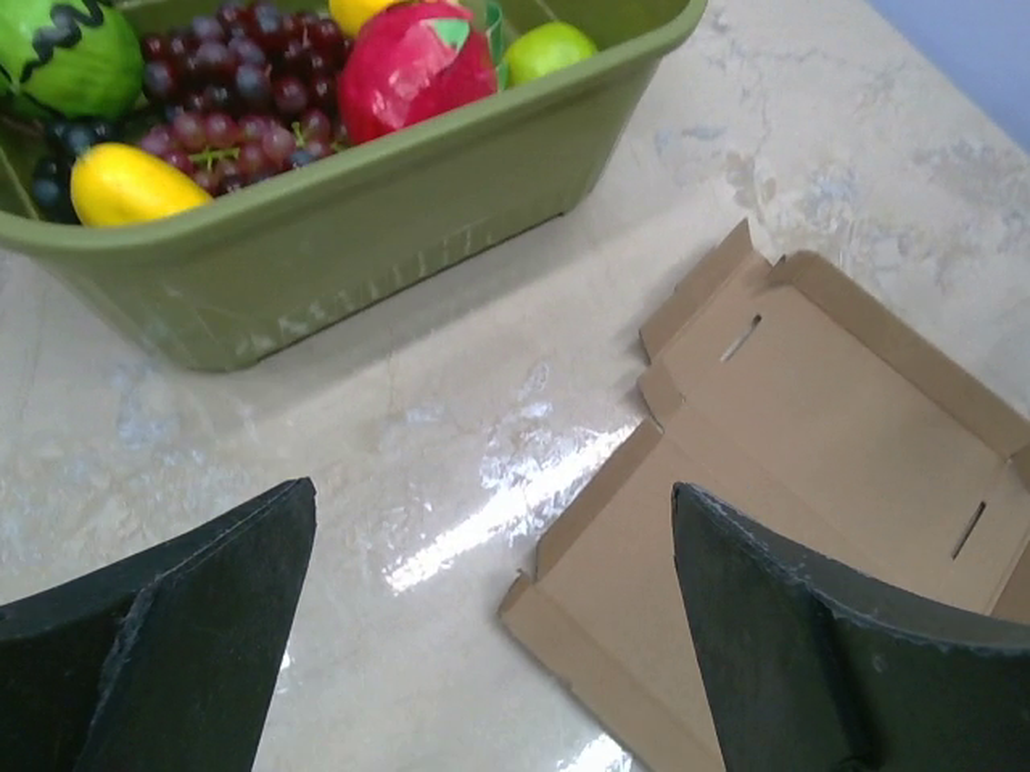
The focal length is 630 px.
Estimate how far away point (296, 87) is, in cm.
37.8
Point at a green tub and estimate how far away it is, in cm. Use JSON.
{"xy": [216, 285], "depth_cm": 27.3}
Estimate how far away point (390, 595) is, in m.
0.344
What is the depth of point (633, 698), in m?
0.344
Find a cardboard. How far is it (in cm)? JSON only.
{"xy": [799, 402], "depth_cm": 43.3}
